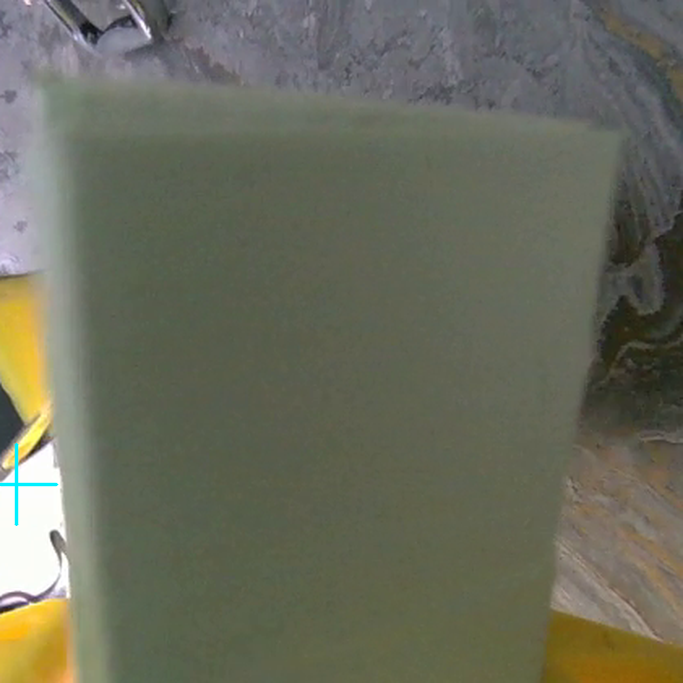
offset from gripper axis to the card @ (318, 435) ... right 0.004 m / up 0.045 m
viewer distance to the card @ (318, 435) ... 0.054 m
